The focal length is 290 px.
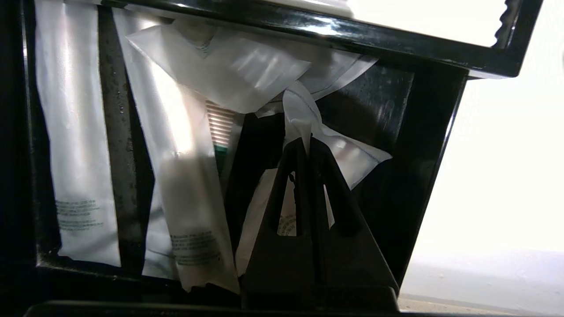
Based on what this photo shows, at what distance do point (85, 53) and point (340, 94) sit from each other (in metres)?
0.124

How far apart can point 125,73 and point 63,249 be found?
102 millimetres

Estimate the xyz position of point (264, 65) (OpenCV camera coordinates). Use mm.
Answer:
(-7, -39, 116)

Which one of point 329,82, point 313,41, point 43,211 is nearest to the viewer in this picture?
point 313,41

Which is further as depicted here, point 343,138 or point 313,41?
point 343,138

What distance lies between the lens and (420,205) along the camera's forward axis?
124mm

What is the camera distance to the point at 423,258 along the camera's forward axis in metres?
0.212

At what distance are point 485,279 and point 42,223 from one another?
310 mm

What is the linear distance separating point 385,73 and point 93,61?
142 mm

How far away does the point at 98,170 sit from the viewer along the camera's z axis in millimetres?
144

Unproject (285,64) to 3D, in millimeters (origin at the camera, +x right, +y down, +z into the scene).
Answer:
(2, -40, 117)

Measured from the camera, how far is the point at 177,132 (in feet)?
0.441

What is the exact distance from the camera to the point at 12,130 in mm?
142

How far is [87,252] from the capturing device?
0.153 m

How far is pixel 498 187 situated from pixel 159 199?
231mm

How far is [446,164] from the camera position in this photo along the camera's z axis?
199mm

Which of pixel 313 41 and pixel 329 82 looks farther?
pixel 329 82

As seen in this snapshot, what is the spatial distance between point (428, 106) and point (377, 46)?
0.169 ft

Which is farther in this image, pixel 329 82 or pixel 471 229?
pixel 471 229

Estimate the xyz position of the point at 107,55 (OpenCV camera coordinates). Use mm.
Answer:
(-86, -52, 139)

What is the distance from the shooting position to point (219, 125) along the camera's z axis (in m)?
0.147

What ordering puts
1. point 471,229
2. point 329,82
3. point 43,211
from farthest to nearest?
point 471,229 → point 43,211 → point 329,82

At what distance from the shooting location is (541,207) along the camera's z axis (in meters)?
0.206
